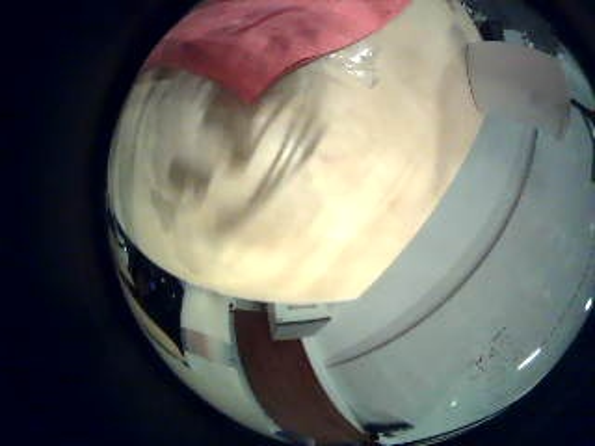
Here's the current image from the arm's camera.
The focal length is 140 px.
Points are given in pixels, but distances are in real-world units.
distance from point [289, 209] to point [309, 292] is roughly 18.6 cm
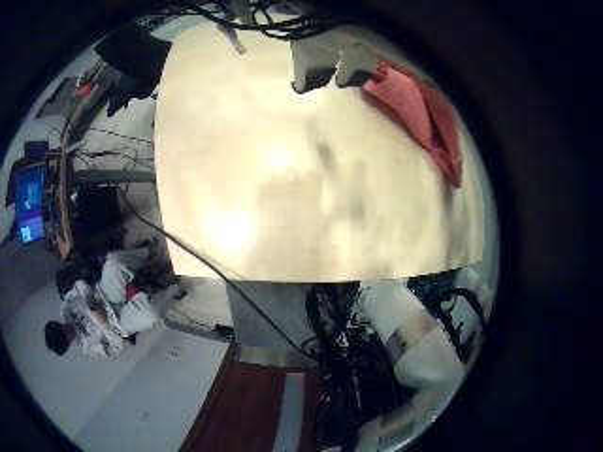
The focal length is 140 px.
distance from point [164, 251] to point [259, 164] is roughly 135.2 cm
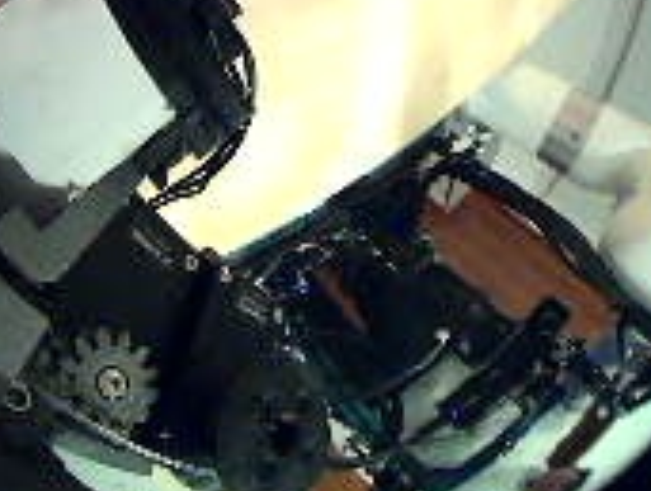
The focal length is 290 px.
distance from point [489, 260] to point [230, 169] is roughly 157.0 cm
